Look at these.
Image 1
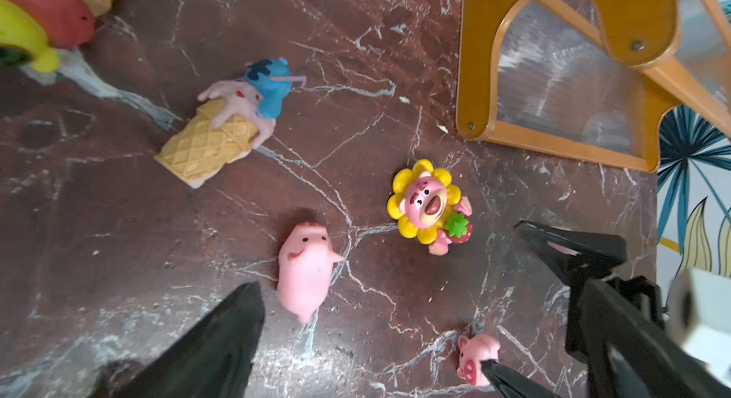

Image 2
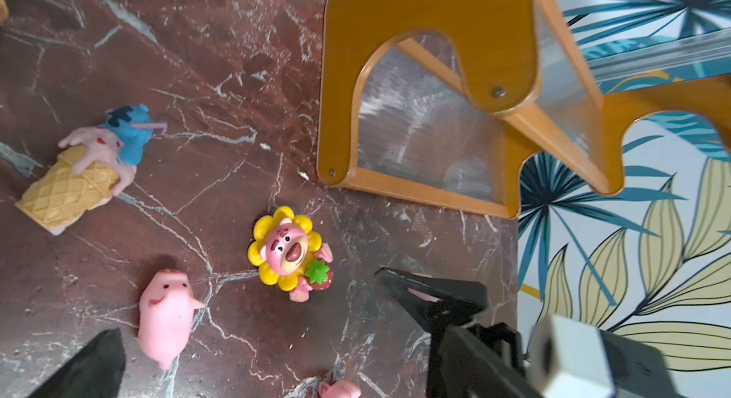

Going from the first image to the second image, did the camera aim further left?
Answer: no
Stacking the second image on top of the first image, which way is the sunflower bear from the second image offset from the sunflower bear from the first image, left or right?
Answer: left
